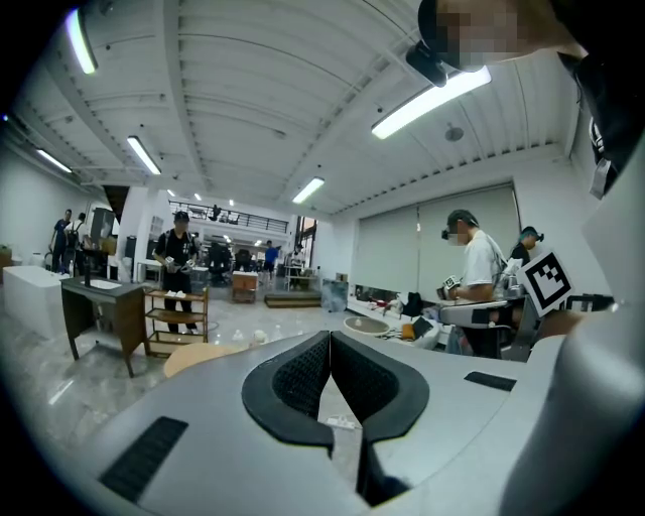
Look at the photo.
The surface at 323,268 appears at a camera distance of 5030mm.
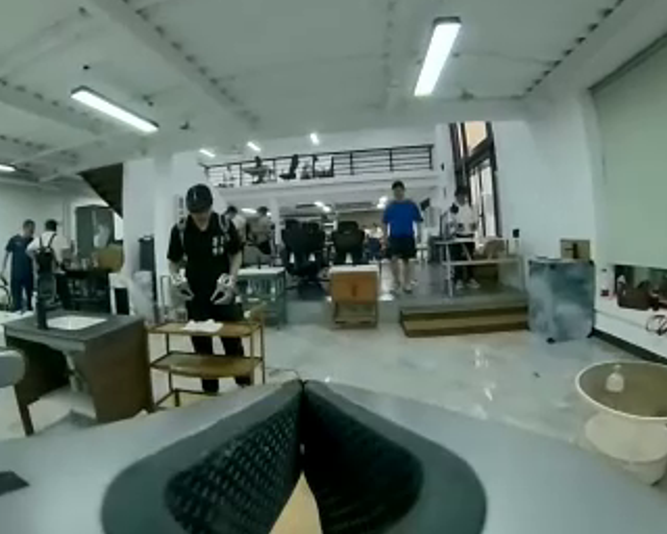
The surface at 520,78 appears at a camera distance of 2907mm.
